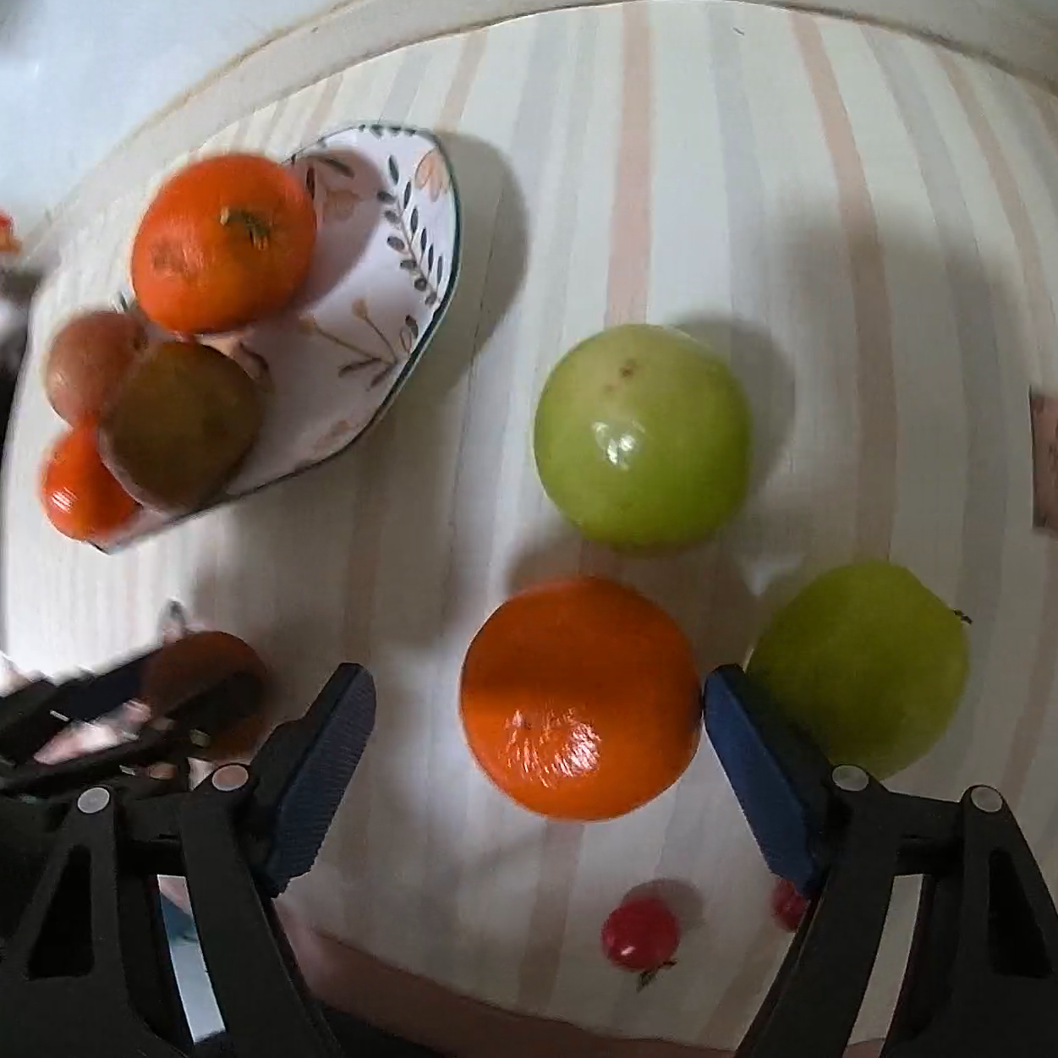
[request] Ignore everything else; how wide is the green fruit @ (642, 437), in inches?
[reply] Approximately 1.9in.
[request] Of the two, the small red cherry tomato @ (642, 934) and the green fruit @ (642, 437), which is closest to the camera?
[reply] That's the green fruit.
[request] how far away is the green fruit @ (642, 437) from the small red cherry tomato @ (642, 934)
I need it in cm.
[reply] The distance is about 15.2cm.
